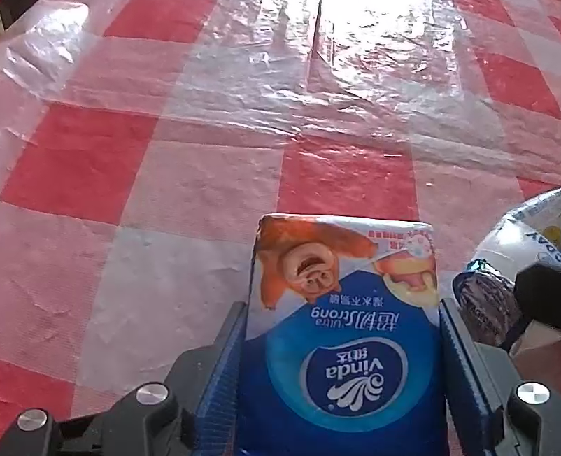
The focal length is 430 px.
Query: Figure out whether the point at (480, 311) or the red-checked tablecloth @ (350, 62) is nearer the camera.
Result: point at (480, 311)
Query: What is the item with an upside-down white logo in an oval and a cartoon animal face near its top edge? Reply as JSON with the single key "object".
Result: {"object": "tissue pack"}
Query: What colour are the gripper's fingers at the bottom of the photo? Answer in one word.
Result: Black
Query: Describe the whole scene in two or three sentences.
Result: A dark gripper holds a mostly blue Vinda tissue pack, whose printing appears upside down, above a red and white checked surface. The surface is covered in shiny, wrinkled plastic that reflects the light. Part of a crinkled, shiny wrapper can be seen at the right edge.
